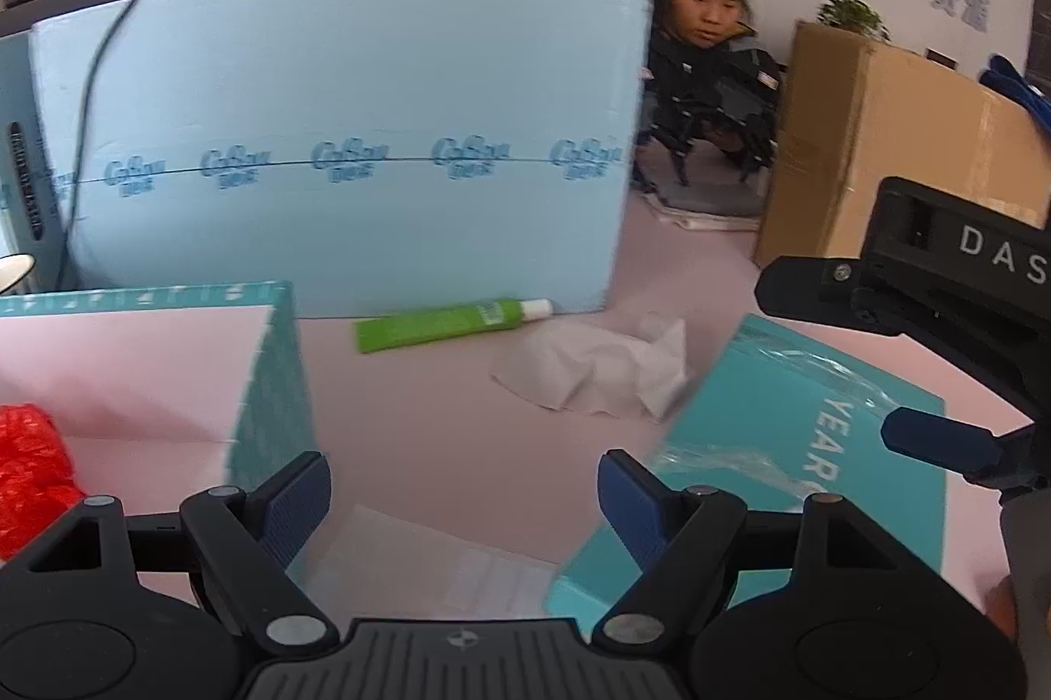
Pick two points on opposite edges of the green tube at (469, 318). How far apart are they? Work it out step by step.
Actual span ≈ 15.8 cm
Opposite edges: (355, 338), (552, 304)
Span in pixels = sqrt((552 - 355)^2 + (338 - 304)^2) = 200 px
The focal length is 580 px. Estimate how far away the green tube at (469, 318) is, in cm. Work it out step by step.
Distance = focal length * actual span / span in pixels = 580 * 15.8 / 200 = 45.8 cm
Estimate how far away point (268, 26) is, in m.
0.330
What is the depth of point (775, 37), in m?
3.225
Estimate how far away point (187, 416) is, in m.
0.324
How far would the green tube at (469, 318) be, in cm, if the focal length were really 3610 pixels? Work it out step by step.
Distance = focal length * actual span / span in pixels = 3610 * 15.8 / 200 = 285.2 cm
